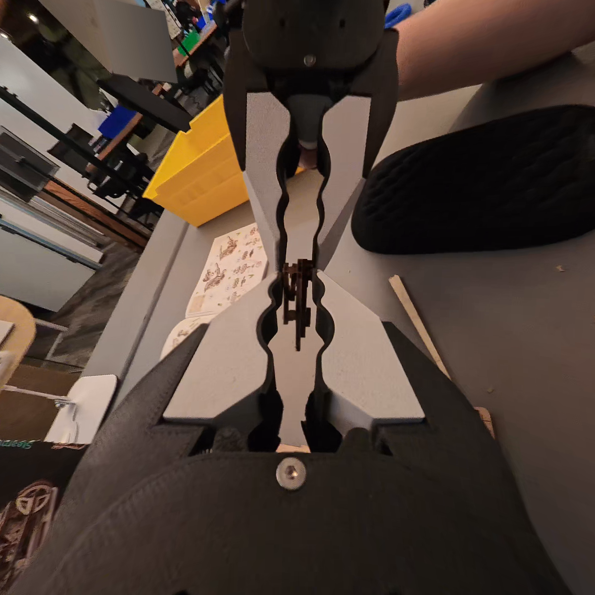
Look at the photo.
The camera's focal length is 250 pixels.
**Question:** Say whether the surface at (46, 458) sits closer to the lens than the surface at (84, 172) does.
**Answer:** Yes

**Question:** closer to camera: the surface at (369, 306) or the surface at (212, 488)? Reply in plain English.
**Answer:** The surface at (212, 488) is closer.

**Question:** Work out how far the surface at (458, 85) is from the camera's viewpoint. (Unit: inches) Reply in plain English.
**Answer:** Depth: 9.8 inches.

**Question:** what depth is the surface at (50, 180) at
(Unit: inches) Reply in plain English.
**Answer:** 67.6 inches from the camera.

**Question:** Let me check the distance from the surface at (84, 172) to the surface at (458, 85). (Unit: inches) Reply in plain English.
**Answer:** That's roughly 137.1 inches.

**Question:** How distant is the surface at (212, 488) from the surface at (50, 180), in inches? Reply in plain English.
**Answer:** About 97.7 inches, straight-line.

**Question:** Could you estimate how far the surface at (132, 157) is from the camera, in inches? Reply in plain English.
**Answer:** 81.3 inches.

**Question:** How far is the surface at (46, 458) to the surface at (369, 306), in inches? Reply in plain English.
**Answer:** It comes to 14.4 inches.

